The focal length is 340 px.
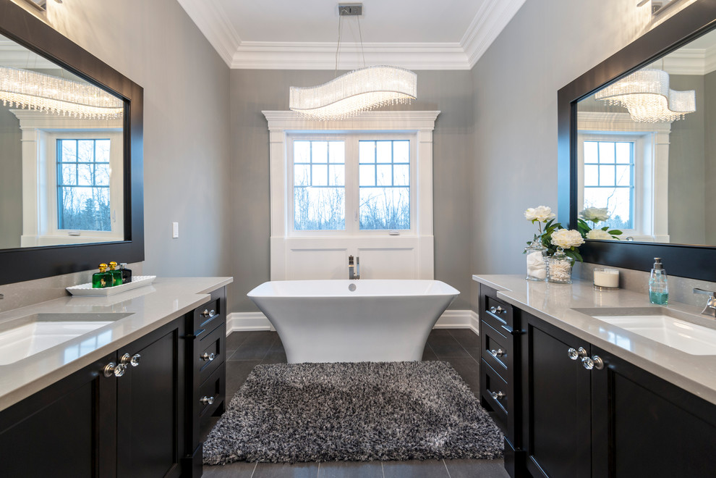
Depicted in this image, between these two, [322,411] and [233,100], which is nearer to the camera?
[322,411]

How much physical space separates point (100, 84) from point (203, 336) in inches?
50.1

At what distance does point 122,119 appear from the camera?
5.67 ft

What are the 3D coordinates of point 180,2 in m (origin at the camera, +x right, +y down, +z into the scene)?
(-1.25, -1.67, 2.37)

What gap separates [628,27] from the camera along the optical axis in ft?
4.98

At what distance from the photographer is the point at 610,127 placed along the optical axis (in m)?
1.61

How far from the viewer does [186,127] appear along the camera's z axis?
8.08 ft

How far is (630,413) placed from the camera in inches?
33.0

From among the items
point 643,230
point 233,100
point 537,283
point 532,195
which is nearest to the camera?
point 643,230

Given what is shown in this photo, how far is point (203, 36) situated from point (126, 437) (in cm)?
293

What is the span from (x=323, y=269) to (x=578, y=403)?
264cm

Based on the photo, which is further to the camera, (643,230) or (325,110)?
(325,110)

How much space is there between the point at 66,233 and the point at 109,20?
43.0 inches

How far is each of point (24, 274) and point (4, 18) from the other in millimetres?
856

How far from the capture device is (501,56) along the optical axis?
2.79 meters

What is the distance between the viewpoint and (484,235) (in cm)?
316

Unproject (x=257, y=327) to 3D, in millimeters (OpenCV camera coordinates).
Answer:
(-1031, 905, 3426)

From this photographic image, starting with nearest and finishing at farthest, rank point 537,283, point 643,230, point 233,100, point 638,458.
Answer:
point 638,458, point 643,230, point 537,283, point 233,100

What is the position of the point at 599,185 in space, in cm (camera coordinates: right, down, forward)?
(121, -27, 167)

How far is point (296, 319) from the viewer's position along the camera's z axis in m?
2.39

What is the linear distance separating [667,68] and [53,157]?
2.43 metres

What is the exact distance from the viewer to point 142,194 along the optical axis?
6.13ft

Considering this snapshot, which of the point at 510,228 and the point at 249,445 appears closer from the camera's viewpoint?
the point at 249,445
